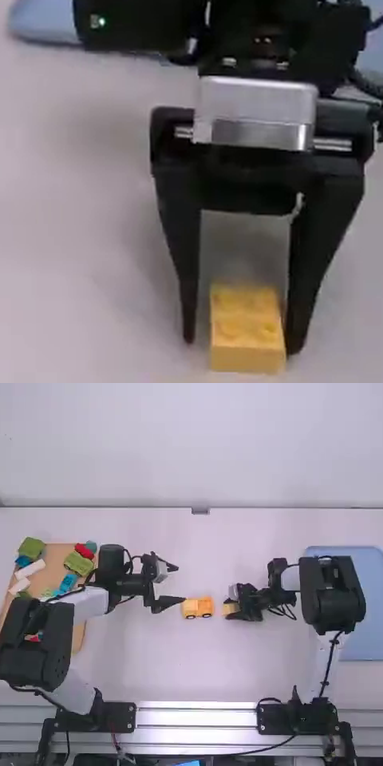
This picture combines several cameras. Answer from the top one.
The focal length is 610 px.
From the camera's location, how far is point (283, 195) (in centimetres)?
28.8

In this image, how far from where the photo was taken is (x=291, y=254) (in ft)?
0.924

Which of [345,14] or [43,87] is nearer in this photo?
[345,14]

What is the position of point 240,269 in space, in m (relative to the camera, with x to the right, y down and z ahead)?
(0.026, 0.042, 0.326)

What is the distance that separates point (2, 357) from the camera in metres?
0.269

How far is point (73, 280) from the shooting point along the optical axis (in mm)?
309

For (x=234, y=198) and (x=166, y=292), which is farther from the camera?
(x=166, y=292)

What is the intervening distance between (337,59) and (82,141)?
0.614 feet

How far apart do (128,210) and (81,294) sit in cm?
7.0

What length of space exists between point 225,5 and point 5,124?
18.9 centimetres

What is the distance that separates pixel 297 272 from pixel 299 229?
0.020 m

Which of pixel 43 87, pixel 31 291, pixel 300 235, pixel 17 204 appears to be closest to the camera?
pixel 300 235

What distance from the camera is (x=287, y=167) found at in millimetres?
262

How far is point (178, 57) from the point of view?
344 mm

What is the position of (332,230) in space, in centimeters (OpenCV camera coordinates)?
(6.0, 1.7, 26.4)

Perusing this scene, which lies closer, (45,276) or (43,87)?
(45,276)

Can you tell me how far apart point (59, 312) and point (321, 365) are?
0.421ft

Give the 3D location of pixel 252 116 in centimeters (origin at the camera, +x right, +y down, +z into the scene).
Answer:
(2.1, -2.6, 21.5)

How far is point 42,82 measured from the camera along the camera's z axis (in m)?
0.461

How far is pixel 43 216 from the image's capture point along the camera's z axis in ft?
1.133

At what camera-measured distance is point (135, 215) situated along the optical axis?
1.155 feet

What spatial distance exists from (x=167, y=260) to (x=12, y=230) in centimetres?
8.9

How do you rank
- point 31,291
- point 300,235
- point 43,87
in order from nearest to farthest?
point 300,235, point 31,291, point 43,87
